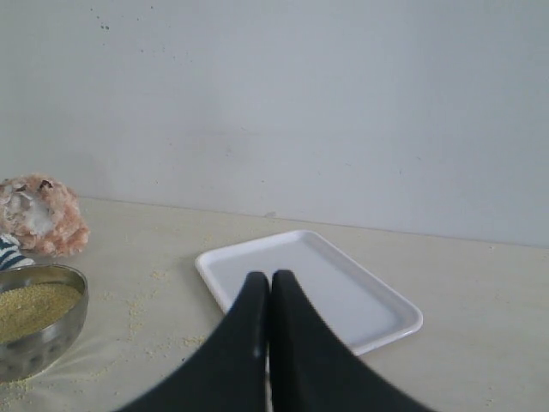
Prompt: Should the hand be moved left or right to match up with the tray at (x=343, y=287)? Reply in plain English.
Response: The tray at (x=343, y=287) is positioned to the gripper's right.

